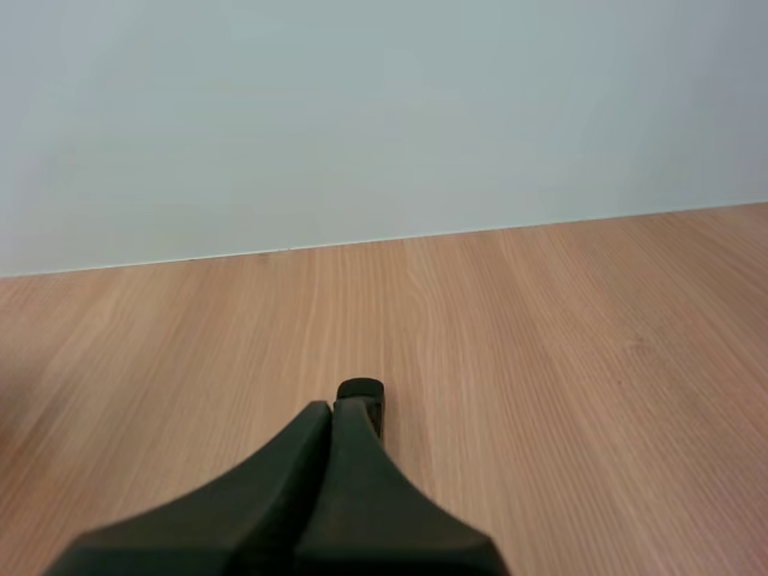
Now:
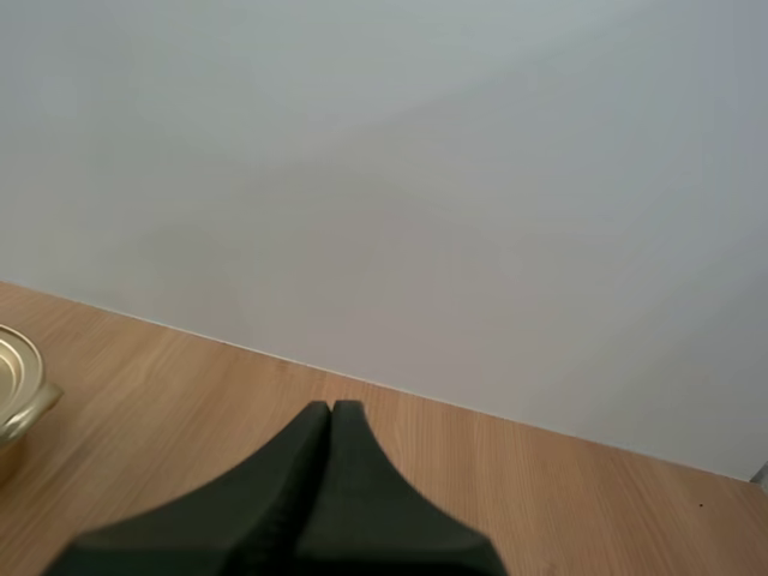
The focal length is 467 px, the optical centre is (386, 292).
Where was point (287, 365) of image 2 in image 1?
[268, 256]
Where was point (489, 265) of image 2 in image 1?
[444, 26]
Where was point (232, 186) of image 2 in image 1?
[100, 50]
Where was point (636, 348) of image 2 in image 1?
[661, 69]
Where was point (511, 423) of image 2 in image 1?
[541, 227]
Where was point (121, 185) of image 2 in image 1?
out of view
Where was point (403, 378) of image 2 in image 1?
[401, 221]
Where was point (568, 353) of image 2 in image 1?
[579, 110]
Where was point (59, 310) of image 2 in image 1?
[0, 290]
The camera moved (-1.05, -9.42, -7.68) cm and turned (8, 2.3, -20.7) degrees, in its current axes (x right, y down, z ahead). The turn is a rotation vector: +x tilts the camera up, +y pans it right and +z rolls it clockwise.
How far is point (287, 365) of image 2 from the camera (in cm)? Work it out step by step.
Match in image 1: (268, 256)
Lens distortion: small
Corrected for the turn = (268, 256) rotated by (-8, -2.3, 20.7) degrees = (258, 277)
Disparity in y = 277 - 365 = -88 px
Pixels from centre = 277 - 292 = -15 px
Depth = (focal length * move down - pixels from centre * move ahead) / disparity = (467 * (-9.42) - (-15) * (-7.68)) / (-88) = (-4399.14 - 115.2) / (-88) = -4514.34 / (-88) = 51.3 cm
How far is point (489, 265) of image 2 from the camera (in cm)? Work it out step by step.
Match in image 1: (444, 26)
Lens distortion: small
Corrected for the turn = (444, 26) rotated by (-8, -2.3, 20.7) degrees = (495, 138)
Disparity in y = 138 - 265 = -127 px
Pixels from centre = 138 - 292 = -154 px
Depth = (focal length * move down - pixels from centre * move ahead) / disparity = (467 * (-9.42) - (-154) * (-7.68)) / (-127) = (-4399.14 - 1182.72) / (-127) = -5581.86 / (-127) = 44.0 cm
